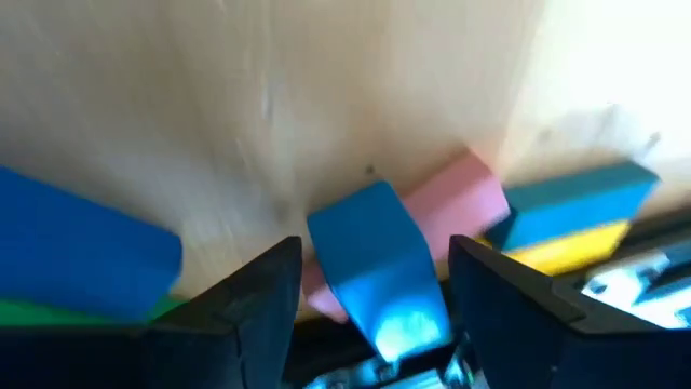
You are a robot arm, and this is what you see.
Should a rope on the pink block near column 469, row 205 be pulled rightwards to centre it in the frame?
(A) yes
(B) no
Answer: B
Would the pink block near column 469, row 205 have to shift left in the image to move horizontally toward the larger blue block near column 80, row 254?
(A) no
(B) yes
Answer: B
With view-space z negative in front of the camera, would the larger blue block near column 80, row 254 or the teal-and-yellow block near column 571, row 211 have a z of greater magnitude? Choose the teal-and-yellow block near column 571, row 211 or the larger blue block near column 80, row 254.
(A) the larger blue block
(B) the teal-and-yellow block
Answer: B
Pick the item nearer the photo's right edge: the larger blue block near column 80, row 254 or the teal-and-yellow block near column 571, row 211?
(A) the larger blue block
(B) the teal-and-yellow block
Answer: B
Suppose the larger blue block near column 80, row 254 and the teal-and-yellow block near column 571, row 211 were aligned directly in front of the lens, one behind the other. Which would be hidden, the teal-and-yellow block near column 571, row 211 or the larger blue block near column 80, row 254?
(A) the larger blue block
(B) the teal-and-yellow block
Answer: B
